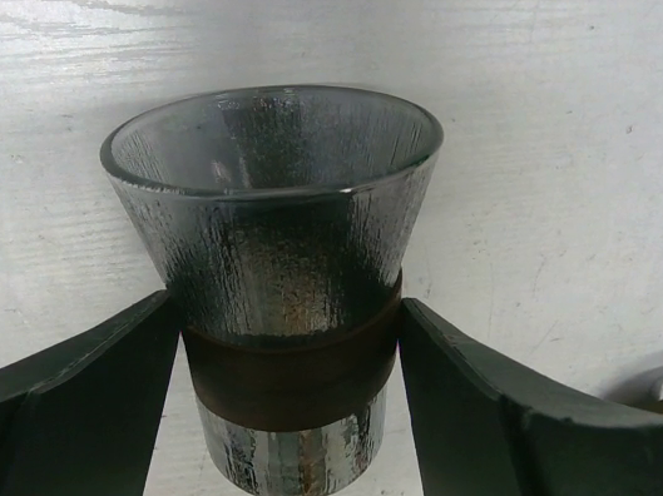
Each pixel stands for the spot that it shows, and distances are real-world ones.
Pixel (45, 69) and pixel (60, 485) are 11.8cm apart.
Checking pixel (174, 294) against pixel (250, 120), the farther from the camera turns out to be pixel (250, 120).
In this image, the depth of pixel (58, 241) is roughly 16.2cm.
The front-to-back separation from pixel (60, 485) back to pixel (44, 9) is 5.7cm.
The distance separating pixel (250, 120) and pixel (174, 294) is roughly 6.3cm.
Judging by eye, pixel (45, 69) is 14.0cm from the camera.
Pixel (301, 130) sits 15.8cm from the camera.
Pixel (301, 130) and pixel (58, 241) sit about 9.1cm from each other.
